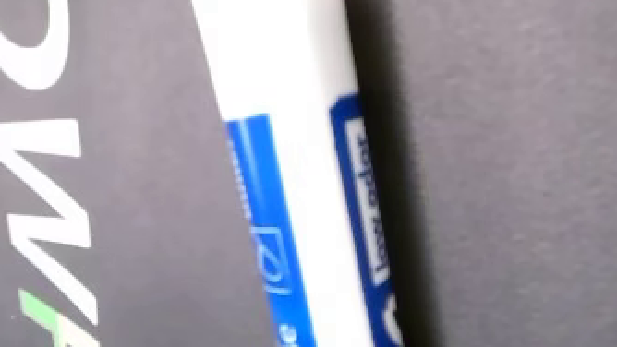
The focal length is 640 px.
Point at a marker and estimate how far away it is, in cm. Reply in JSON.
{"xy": [272, 17], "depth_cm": 7.6}
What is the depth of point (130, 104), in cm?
12.1
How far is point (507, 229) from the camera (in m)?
0.080
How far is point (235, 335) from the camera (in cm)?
12.2
